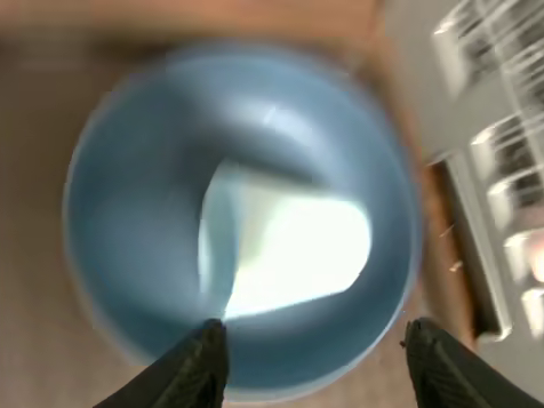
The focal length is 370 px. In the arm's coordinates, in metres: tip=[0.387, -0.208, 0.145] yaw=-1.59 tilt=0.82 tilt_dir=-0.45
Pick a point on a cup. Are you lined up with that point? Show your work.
Cup: pixel (288, 252)
Spot straight below the gripper: (212, 319)
Offset right in the image ≈ 0.046 m
Offset up in the image ≈ 0.045 m
Image right, in the arm's axes = (cos(yaw), sin(yaw)) = (cos(-1.59), sin(-1.59)) = (-0.019, -1.000)
Image up, in the arm's axes = (-sin(yaw), cos(yaw)) = (1.000, -0.019)
Move = offset right × image right + offset up × image up = 0.046 × (-0.019, -1.000) + 0.045 × (1.000, -0.019) = (0.044, -0.047) m
New position = tip + move = (0.387, -0.208) + (0.044, -0.047) = (0.431, -0.255) m
Length of the move = √(0.044² + (-0.047)²) = 0.064 m
Lined up (within 0.02 m)? 0.064 ≥ 0.02, so no
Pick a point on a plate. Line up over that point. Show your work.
Plate: pixel (142, 217)
Spot straight below the gripper: (212, 319)
Offset right in the image ≈ -0.047 m
Offset up in the image ≈ 0.059 m
Image right, in the arm's axes = (cos(yaw), sin(yaw)) = (cos(-1.59), sin(-1.59)) = (-0.019, -1.000)
Image up, in the arm's axes = (-sin(yaw), cos(yaw)) = (1.000, -0.019)
Move = offset right × image right + offset up × image up = -0.047 × (-0.019, -1.000) + 0.059 × (1.000, -0.019) = (0.060, 0.046) m
New position = tip + move = (0.387, -0.208) + (0.060, 0.046) = (0.447, -0.162) m
Length of the move = √(0.060² + 0.046²) = 0.076 m
Lined up to begin with (within 0.02 m)? 0.076 ≥ 0.02, so no
